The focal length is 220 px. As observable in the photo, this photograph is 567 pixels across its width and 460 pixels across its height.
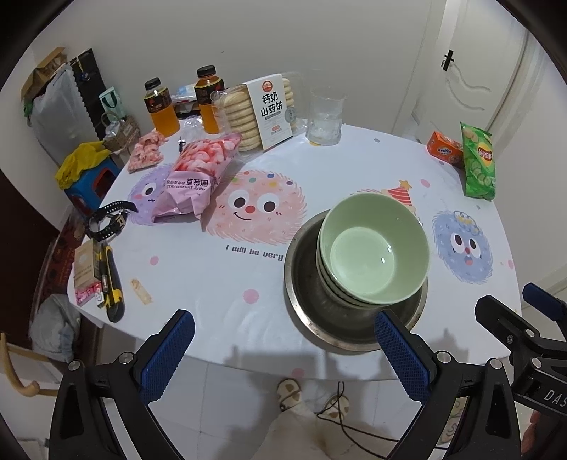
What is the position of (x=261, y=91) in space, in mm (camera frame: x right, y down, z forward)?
(-43, -289, 322)

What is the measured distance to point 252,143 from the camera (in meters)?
0.390

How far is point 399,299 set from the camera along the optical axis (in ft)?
0.560

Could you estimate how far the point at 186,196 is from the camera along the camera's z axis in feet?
0.958

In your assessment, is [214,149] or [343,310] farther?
[214,149]

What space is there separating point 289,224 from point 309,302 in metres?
0.130

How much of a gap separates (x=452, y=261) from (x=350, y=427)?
876mm

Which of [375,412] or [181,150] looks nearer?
[181,150]

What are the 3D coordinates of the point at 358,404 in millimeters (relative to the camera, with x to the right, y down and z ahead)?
(334, 708, 766)

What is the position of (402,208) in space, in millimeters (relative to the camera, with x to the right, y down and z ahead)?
(128, -44, 211)

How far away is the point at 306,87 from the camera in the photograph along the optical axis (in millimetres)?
842

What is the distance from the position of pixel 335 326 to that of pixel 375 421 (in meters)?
0.928

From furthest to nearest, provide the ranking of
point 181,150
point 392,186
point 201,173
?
point 181,150, point 392,186, point 201,173

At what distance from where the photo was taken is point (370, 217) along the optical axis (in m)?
0.240

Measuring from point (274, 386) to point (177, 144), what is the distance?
3.156ft

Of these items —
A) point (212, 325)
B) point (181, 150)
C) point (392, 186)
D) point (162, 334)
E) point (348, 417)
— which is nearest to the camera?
point (162, 334)

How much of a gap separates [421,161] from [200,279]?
1.776 ft

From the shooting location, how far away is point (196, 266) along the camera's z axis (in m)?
0.306

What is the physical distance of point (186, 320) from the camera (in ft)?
0.315

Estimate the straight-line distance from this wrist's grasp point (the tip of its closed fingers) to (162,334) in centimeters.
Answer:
7.4

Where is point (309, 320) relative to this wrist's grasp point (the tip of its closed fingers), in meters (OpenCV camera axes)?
(0.026, 0.042, 0.092)

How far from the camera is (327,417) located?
0.690 meters

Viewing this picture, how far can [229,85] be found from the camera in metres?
0.847

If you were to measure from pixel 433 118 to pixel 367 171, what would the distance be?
1873 mm

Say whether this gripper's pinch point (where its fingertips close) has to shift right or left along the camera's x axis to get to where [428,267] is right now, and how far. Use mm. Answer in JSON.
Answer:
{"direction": "right", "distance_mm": 144}

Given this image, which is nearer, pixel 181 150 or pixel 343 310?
pixel 343 310

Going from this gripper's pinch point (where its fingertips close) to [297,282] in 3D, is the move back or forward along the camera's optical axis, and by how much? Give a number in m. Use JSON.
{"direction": "forward", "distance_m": 0.121}
